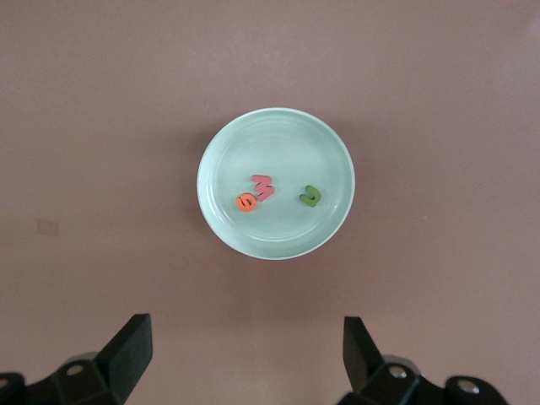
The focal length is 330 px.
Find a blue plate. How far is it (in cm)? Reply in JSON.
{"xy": [285, 145], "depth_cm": 41.9}
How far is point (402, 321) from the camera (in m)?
0.510
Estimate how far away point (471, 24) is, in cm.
38.3
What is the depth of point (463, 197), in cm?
44.9
